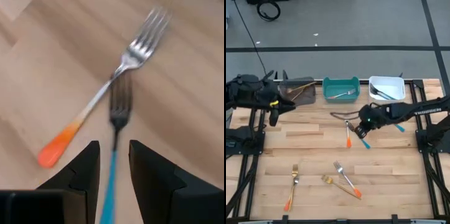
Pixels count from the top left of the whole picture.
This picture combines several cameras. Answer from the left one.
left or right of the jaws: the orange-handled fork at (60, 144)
Left

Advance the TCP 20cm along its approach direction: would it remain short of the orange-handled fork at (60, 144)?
No

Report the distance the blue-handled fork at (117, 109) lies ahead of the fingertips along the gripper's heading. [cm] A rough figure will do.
About 10cm

